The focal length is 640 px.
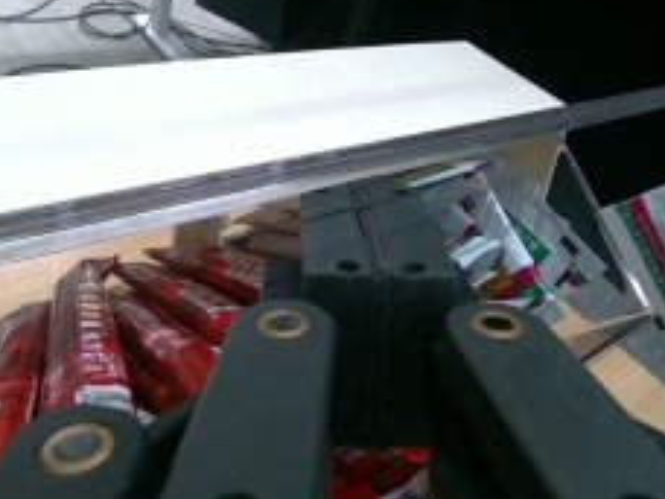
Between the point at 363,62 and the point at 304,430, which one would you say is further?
the point at 363,62

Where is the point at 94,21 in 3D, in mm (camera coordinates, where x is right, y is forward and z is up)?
(-829, 2157, 792)

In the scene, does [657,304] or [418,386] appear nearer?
[418,386]

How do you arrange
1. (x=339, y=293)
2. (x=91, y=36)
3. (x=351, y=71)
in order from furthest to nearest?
(x=91, y=36) → (x=351, y=71) → (x=339, y=293)

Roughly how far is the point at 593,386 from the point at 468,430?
0.015 meters

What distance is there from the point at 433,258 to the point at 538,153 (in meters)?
0.190

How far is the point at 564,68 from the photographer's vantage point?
52.31 inches

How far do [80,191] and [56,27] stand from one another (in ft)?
7.238

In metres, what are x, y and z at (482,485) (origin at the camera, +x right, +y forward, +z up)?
(0.017, 0.073, -0.027)

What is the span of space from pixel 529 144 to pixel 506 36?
1.265m

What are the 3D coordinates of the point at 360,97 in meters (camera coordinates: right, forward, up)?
(0.010, 0.231, 0.055)

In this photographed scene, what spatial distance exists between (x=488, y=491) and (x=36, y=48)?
2.183 m

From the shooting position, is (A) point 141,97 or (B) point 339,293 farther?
(A) point 141,97

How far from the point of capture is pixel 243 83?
0.708 ft

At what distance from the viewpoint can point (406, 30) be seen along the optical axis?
1632 mm

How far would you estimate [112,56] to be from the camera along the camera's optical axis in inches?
79.26

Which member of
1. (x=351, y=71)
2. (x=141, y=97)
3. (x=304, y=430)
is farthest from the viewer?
(x=351, y=71)

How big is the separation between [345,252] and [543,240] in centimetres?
18.3

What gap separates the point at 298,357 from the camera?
7.2 cm

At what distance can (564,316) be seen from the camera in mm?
247

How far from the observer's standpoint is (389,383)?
94 mm

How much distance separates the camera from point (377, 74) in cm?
25.1

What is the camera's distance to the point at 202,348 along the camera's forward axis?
0.518 feet
